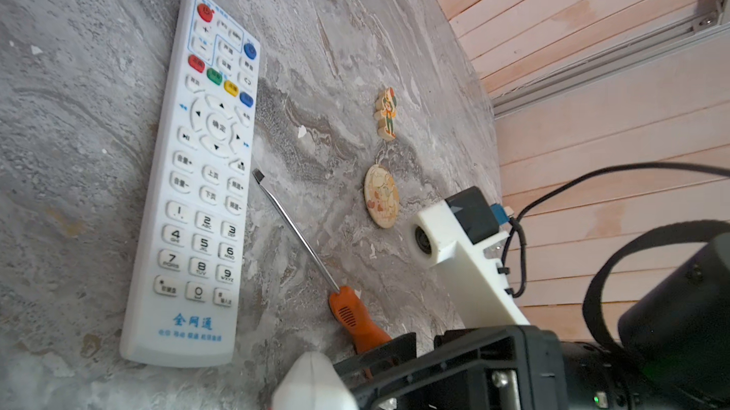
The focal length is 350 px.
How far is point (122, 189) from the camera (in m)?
0.16
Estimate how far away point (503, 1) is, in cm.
60.6
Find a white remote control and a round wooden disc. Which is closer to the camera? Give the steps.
White remote control: at (182, 308), depth ≈ 15.0 cm
Round wooden disc: at (381, 194), depth ≈ 32.7 cm
Comparison: 15.0 < 32.7
Closer: white remote control
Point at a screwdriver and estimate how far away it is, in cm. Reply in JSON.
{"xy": [347, 306], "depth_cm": 25.1}
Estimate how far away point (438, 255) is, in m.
0.20
